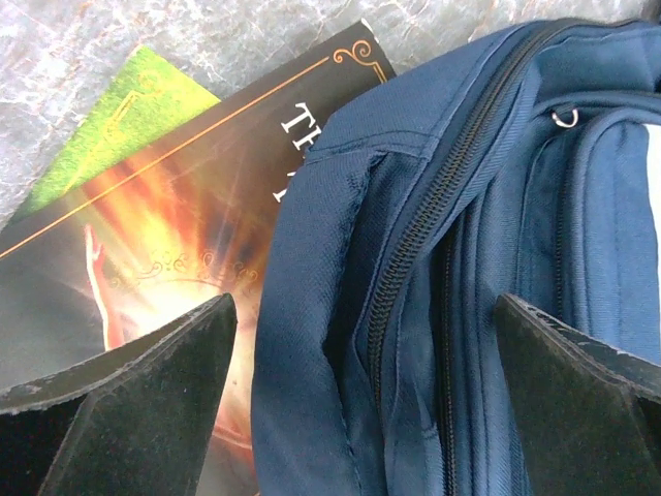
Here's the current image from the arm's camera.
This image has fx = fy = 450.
The photo places the point at column 365, row 279 at a depth of five inches.
Looking through the camera, the point at column 264, row 140 is about seven inches away.
In camera coordinates, the point at column 423, row 278 has a depth of six inches.
The scene depth at the point at column 615, row 323 is six inches.
Measured from the camera, the point at column 459, row 288 is six inches away.
Measured from the camera, the closer of the point at column 30, row 22 and the point at column 452, row 93 is the point at column 452, row 93.
